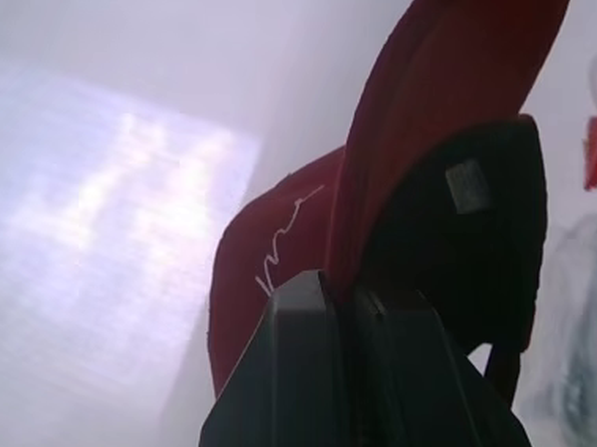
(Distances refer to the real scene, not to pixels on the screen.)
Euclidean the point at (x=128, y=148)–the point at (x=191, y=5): 206 mm.
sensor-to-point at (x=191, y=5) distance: 818 mm.
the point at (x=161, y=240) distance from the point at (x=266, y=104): 228 mm.
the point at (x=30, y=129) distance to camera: 839 mm.
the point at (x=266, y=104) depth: 813 mm.
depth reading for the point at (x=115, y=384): 843 mm.
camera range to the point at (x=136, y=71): 822 mm.
